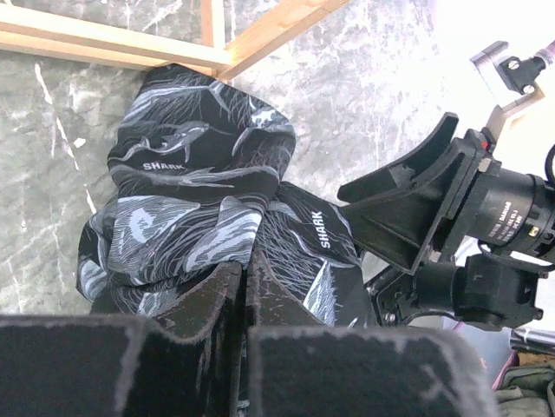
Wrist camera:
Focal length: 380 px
> Out of point column 349, row 325 and point column 83, row 136, which one is the farther away?
Point column 83, row 136
> Point column 208, row 78 to point column 211, row 176, how far?
About 10.6cm
> Is point column 300, row 203 nearer to the camera than point column 451, row 31, or the other way round?
Point column 300, row 203
> Say whether point column 211, row 176 is located less than 9cm from the camera that shot this.
No
> So how far is point column 300, row 203 from point column 353, row 288?
About 5.9cm
> Say the depth of point column 208, row 78.
About 29.1cm
